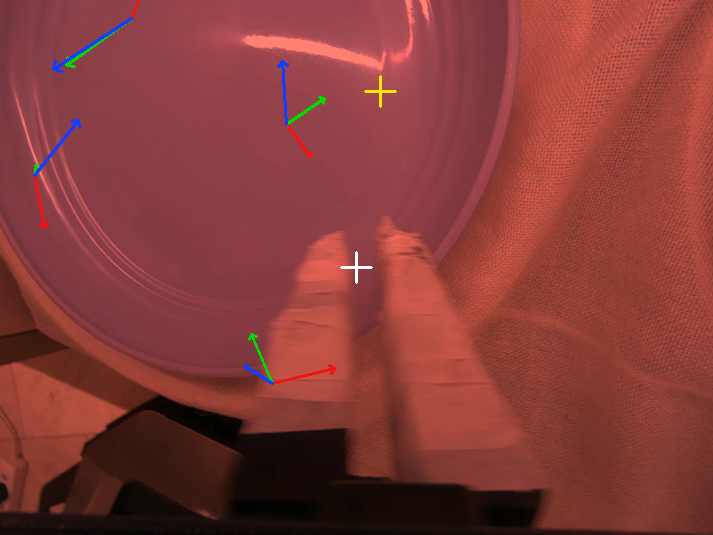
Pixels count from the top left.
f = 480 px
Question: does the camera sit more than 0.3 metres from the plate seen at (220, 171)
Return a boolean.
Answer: False

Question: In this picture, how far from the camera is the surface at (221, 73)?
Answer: Approximately 0.173 metres.

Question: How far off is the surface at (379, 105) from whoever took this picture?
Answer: Approximately 0.161 metres.

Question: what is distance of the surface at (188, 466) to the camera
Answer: Approximately 0.502 metres.

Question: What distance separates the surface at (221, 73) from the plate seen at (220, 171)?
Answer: Approximately 0.035 metres.

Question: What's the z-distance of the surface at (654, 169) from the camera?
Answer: Approximately 0.132 metres.

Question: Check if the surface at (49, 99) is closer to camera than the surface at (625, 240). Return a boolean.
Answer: False

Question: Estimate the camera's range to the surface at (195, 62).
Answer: Approximately 0.175 metres.

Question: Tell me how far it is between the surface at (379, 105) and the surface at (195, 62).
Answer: Approximately 0.072 metres.

